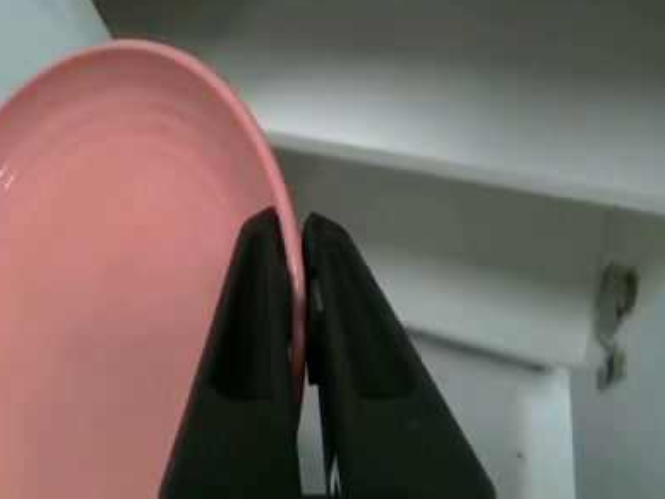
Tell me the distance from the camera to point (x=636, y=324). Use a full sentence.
Point (x=636, y=324) lies at roughly 45.9 centimetres from the camera.
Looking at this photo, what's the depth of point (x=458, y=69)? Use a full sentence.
Along the camera's viewing axis, point (x=458, y=69) is 36.9 centimetres out.
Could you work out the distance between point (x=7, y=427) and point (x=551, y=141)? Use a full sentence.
The 3D distance between point (x=7, y=427) and point (x=551, y=141) comes to 30.7 centimetres.
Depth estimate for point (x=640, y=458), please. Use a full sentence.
Point (x=640, y=458) is at a depth of 43.0 centimetres.
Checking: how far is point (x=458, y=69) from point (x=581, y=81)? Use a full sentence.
Between point (x=458, y=69) and point (x=581, y=81), the distance is 7.0 centimetres.
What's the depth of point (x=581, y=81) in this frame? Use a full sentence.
Judging by eye, point (x=581, y=81) is 35.3 centimetres from the camera.
